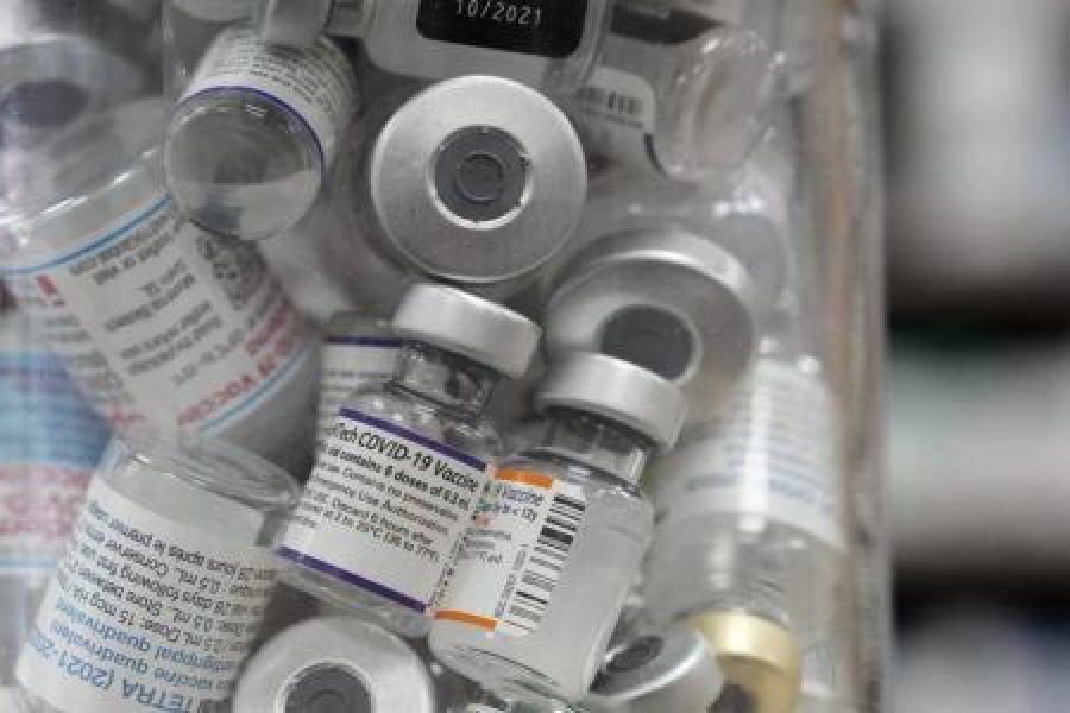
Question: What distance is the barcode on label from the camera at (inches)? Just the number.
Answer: 10

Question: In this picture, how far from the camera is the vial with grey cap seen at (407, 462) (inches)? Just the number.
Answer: 10

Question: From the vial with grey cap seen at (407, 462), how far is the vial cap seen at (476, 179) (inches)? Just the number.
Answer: 1

